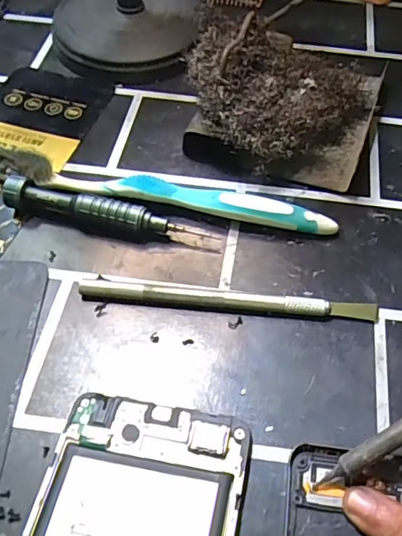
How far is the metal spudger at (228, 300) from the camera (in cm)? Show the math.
Edges: (78, 288), (377, 315)
Real size parallel to the image plane ~ 14.2 cm
Size in the image = sqrt((377 - 78)**2 + (315 - 288)**2) = 300 px
Focal length ~ 520 px
Depth = focal length * real size / size in the image = 520 * 14.2 / 300 = 24.6 cm
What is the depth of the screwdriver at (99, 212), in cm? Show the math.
Edges: (2, 192), (220, 243)
Real size parallel to the image plane ~ 11.6 cm
Size in the image = sqrt((220 - 2)**2 + (243 - 192)**2) = 224 px
Depth = focal length * real size / size in the image = 520 * 11.6 / 224 = 26.9 cm
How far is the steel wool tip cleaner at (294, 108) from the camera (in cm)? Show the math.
Edges: (188, 75), (371, 126)
Real size parallel to the image plane ~ 11.0 cm
Size in the image = sqrt((371 - 188)**2 + (126 - 75)**2) = 190 px
Depth = focal length * real size / size in the image = 520 * 11.0 / 190 = 30.1 cm
